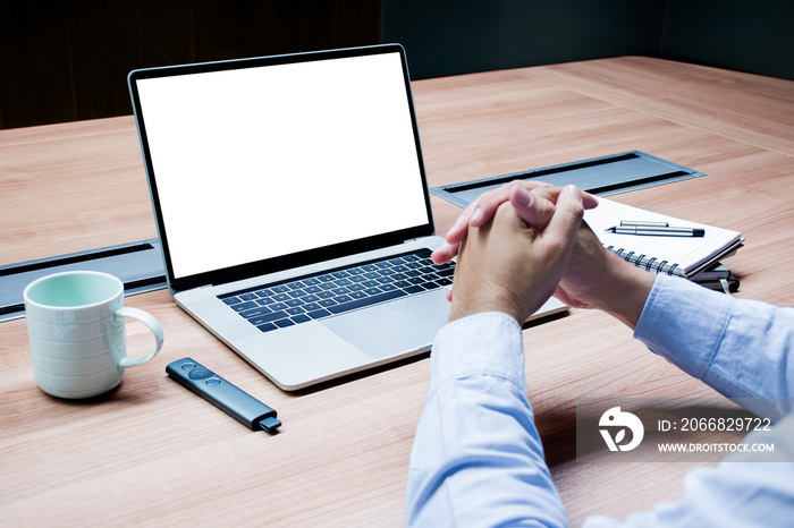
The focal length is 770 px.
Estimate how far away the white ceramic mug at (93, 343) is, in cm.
78.5
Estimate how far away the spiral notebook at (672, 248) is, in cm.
110.5
